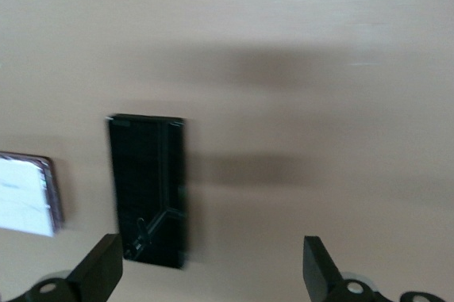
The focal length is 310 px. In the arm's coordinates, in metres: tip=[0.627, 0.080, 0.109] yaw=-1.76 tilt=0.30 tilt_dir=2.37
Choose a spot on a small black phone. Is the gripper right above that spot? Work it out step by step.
Small black phone: pixel (146, 143)
Going straight down, the gripper lands at: (243, 152)
Offset right in the image ≈ -0.085 m
Offset up in the image ≈ 0.009 m
Image right, in the arm's axes = (cos(yaw), sin(yaw)) = (cos(-1.76), sin(-1.76)) = (-0.188, -0.982)
Image up, in the arm's axes = (-sin(yaw), cos(yaw)) = (0.982, -0.188)
Move = offset right × image right + offset up × image up = -0.085 × (-0.188, -0.982) + 0.009 × (0.982, -0.188) = (0.025, 0.082) m
Goal = tip + move = (0.627, 0.080) + (0.025, 0.082) = (0.652, 0.162) m
Distance to move = √(0.025² + 0.082²) = 0.086 m
Lined up (within 0.02 m)? 0.086 ≥ 0.02, so no
